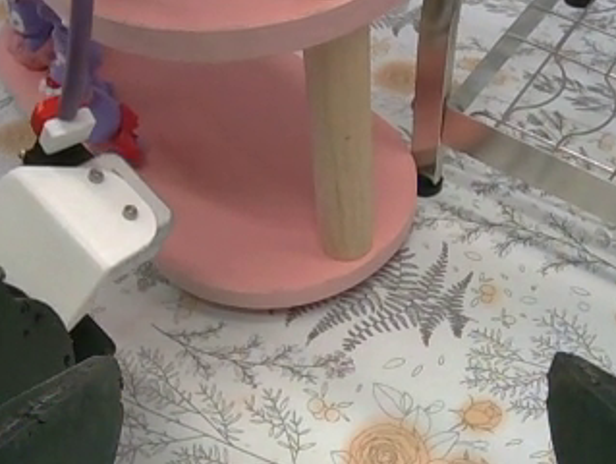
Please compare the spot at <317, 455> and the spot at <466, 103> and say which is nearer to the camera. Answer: the spot at <317, 455>
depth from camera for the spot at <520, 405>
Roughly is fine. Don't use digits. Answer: thirty-nine centimetres
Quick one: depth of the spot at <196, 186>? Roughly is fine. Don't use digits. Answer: forty-eight centimetres
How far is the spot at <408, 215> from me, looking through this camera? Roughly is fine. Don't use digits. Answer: forty-five centimetres
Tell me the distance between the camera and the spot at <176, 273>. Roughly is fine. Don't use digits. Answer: forty-four centimetres
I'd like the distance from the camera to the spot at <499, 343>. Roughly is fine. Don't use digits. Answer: forty-two centimetres
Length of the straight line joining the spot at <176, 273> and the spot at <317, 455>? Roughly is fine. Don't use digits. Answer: thirteen centimetres
